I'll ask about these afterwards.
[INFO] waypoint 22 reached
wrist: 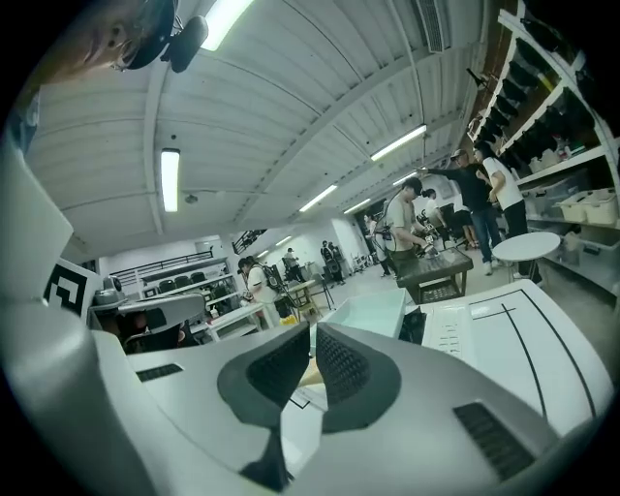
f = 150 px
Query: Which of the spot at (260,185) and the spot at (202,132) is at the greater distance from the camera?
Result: The spot at (260,185).
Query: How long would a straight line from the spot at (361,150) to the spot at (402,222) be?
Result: About 244 cm.
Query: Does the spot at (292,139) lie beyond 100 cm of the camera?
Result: Yes.
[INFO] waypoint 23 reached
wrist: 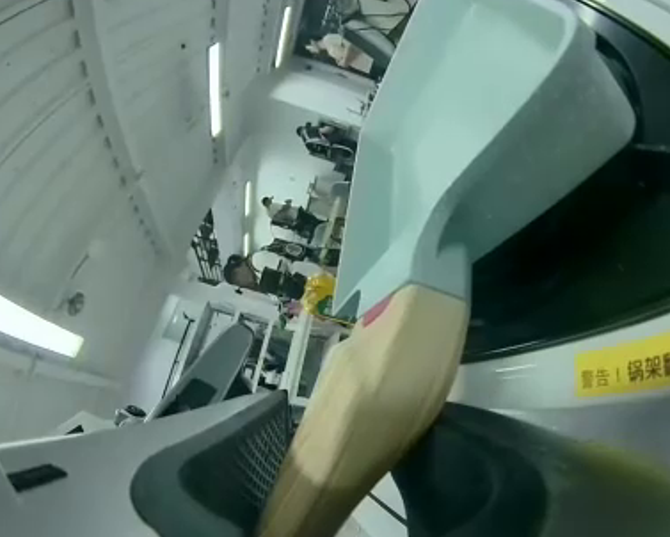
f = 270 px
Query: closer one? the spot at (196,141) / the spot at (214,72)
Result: The spot at (214,72).
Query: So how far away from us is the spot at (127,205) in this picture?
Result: About 262 cm.
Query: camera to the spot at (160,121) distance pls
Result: About 265 cm.
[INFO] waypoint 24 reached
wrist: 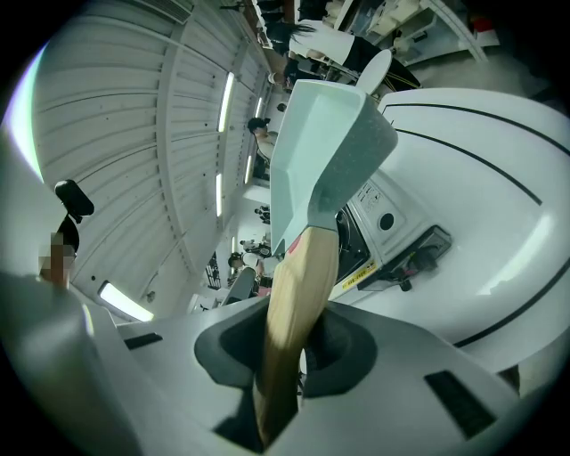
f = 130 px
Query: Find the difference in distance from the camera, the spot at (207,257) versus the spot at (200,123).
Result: About 191 cm.
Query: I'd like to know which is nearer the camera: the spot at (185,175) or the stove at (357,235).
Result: The stove at (357,235).
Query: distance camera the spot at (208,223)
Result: About 412 cm.
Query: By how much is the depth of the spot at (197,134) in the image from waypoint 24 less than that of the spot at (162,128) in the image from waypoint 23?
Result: 55 cm.
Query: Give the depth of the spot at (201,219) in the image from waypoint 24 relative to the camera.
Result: About 360 cm.
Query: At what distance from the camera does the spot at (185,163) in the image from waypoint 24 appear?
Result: About 223 cm.
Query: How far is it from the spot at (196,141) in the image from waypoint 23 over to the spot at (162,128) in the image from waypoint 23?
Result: About 99 cm.
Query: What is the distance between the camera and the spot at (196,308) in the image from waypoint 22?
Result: About 14 cm.
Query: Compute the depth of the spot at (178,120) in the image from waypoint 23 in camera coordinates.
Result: About 299 cm.
